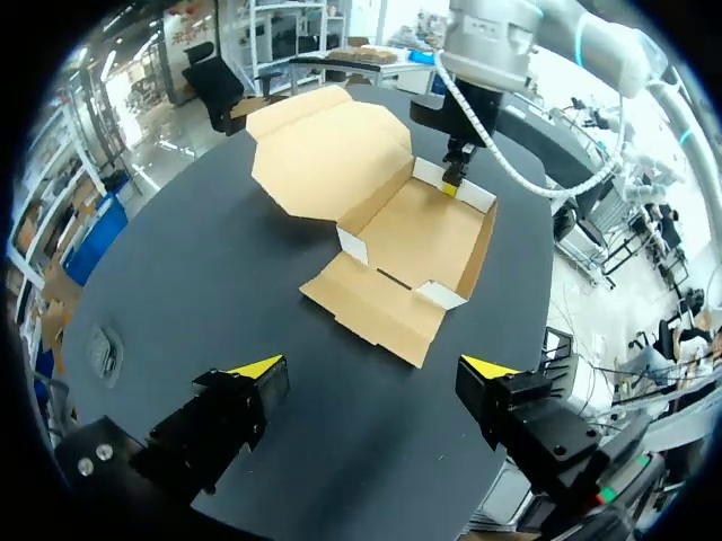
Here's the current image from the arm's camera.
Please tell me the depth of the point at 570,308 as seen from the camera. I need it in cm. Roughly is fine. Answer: Roughly 118 cm.
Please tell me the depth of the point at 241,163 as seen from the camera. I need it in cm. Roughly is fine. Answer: Roughly 35 cm.
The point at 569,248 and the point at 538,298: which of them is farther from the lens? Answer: The point at 569,248.
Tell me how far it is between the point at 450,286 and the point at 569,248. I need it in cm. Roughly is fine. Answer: Roughly 165 cm.
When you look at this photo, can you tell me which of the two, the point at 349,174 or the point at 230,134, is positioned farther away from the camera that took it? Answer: The point at 230,134.
